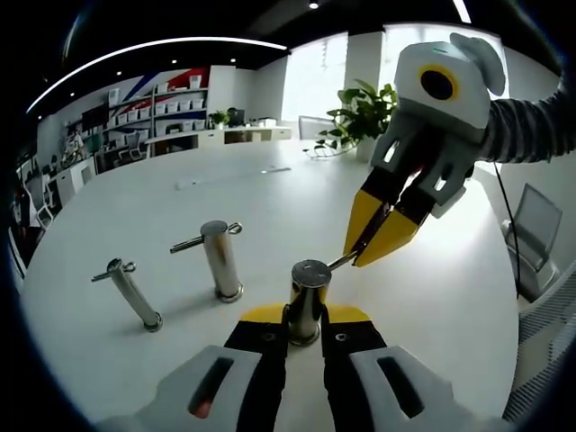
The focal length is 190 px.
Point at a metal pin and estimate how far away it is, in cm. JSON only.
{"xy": [310, 274], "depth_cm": 9.0}
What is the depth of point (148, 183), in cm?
36.7
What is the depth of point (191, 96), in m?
3.526
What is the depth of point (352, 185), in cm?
42.0
